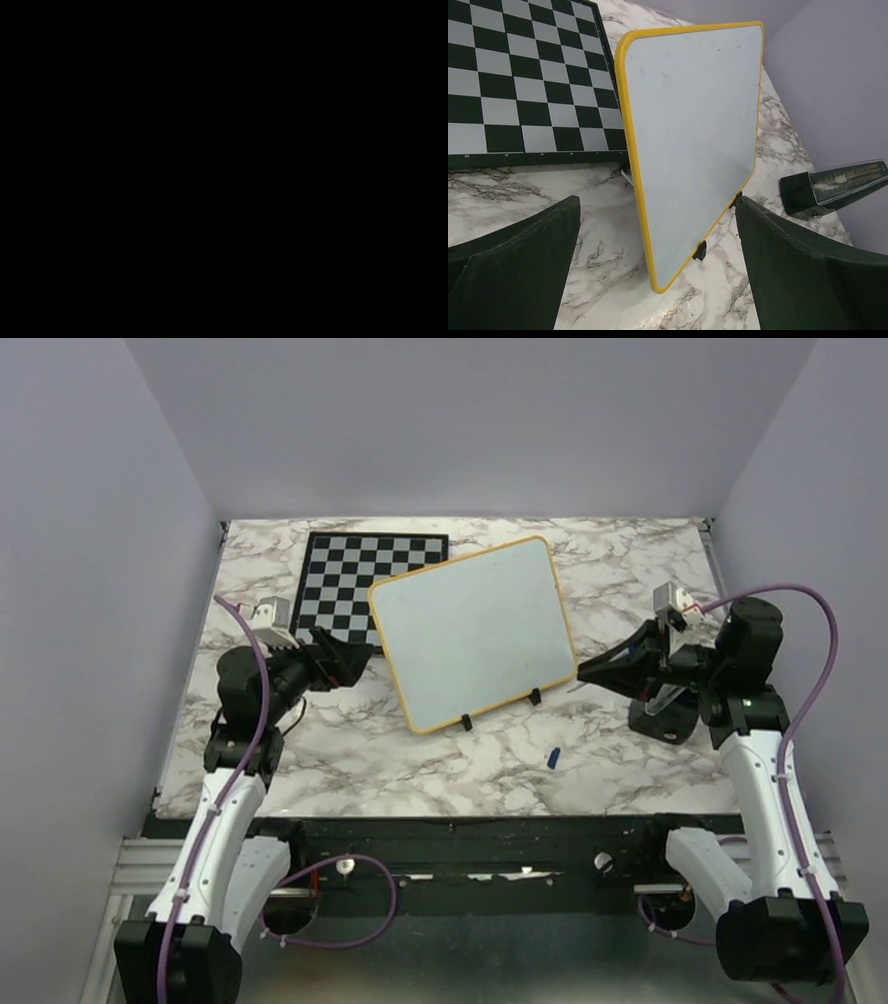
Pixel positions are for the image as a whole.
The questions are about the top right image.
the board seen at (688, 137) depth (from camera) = 11.7 in.
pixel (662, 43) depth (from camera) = 9.0 in.
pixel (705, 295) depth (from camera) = 15.6 in.
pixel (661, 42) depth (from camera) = 8.9 in.
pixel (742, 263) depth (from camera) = 18.3 in.
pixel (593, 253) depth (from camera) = 13.0 in.
